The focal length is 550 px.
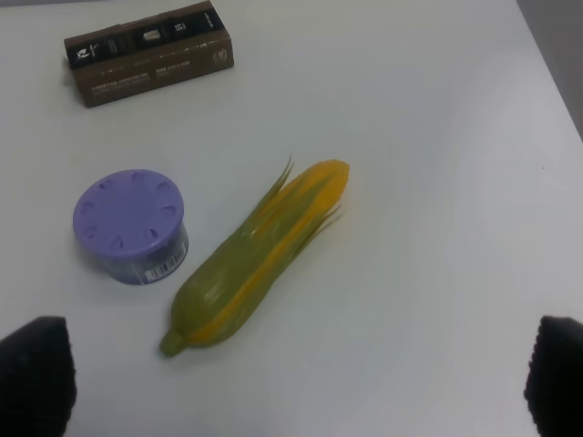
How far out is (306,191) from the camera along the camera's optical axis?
1.367 ft

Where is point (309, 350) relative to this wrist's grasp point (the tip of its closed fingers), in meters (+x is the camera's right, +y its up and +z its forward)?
(0.009, -0.062, 0.265)

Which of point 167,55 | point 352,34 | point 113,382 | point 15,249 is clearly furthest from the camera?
point 352,34

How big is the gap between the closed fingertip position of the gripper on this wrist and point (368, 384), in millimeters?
268

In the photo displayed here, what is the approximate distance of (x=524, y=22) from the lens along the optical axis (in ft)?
1.952

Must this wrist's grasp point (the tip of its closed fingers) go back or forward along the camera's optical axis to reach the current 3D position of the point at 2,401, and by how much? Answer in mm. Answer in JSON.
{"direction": "back", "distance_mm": 28}

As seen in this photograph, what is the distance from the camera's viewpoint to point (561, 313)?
0.399 meters

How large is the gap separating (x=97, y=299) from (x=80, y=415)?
0.273 feet

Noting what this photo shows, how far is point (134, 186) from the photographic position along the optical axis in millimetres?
404

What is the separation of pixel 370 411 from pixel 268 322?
9.2 centimetres

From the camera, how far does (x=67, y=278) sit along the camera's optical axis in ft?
1.384

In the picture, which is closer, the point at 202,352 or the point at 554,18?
the point at 202,352

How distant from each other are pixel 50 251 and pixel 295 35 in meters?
0.328

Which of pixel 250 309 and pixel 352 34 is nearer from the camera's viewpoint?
pixel 250 309

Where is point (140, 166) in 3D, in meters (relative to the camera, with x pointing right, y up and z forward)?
(-0.133, 0.046, 0.485)

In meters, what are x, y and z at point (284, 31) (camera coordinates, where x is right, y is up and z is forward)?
(-0.009, 0.199, 0.592)

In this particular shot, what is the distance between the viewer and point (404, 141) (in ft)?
1.633

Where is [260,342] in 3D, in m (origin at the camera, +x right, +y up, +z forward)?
(-0.023, -0.087, 0.389)

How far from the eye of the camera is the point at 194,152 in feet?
1.621

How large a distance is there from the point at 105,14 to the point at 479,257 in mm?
469

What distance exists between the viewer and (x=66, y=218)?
1.488ft

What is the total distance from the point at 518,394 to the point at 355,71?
33.3 cm

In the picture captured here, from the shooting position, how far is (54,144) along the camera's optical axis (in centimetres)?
50.1

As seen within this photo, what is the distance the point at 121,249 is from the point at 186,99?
0.209 metres

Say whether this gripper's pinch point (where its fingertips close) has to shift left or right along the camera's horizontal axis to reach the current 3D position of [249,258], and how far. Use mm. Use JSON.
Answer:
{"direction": "left", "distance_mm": 33}

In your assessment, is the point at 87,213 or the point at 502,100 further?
the point at 502,100

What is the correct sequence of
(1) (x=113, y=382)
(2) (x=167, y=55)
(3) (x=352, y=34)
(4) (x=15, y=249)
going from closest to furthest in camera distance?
(1) (x=113, y=382)
(4) (x=15, y=249)
(2) (x=167, y=55)
(3) (x=352, y=34)
